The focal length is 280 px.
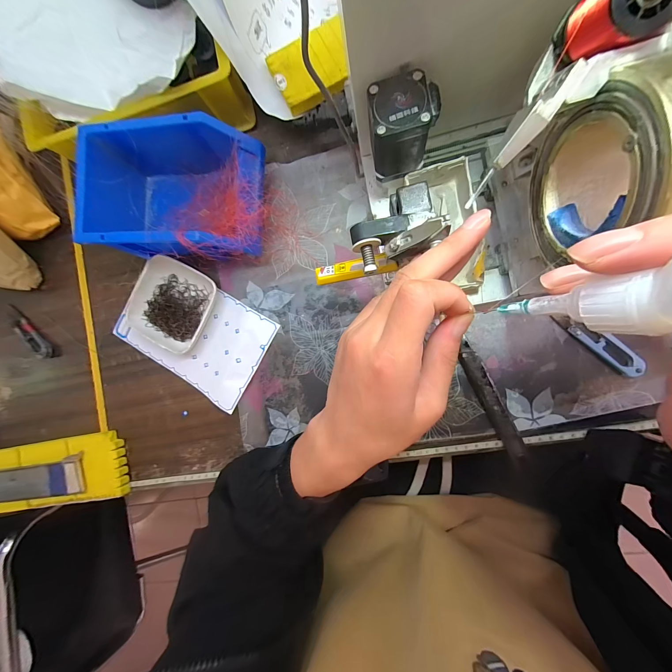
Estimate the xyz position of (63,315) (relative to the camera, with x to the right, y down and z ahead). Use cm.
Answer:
(-37.3, -2.7, 38.7)

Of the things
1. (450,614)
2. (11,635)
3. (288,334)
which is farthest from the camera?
(11,635)

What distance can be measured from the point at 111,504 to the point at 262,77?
852 millimetres

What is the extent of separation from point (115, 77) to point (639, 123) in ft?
1.386

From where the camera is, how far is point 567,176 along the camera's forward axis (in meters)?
0.170

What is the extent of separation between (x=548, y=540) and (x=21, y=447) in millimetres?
677

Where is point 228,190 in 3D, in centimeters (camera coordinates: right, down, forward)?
(-11.1, -14.9, 29.0)

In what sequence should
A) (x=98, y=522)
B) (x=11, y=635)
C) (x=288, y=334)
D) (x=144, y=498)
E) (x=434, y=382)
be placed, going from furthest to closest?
(x=144, y=498)
(x=98, y=522)
(x=11, y=635)
(x=288, y=334)
(x=434, y=382)

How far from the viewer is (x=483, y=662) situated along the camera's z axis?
0.184 metres

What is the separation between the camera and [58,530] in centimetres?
56.6

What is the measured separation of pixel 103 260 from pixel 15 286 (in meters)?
0.113

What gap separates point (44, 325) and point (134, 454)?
0.736 feet

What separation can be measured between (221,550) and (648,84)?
39.2 centimetres

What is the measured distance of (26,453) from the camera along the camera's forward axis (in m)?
0.380

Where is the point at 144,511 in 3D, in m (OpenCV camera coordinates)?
(-0.766, 0.701, 1.131)

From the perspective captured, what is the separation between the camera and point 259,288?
33.6 cm

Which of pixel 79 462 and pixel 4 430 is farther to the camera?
pixel 4 430

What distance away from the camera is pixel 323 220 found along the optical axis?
1.070ft

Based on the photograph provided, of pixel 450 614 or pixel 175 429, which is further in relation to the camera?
pixel 175 429

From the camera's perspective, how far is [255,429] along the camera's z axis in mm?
333

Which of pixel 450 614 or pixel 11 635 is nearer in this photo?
pixel 450 614

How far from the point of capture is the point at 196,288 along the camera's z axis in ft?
1.147

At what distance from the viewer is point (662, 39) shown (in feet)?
0.376
